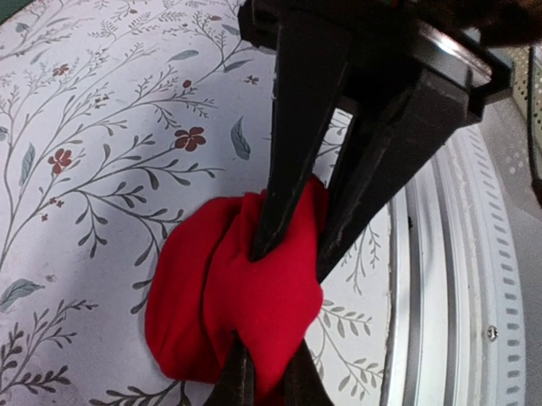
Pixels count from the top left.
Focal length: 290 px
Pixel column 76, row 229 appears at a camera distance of 11.1 centimeters.
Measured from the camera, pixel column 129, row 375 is 8.8 centimeters away.
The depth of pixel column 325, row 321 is 11.8 centimeters.
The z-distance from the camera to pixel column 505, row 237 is 17.3 centimeters.
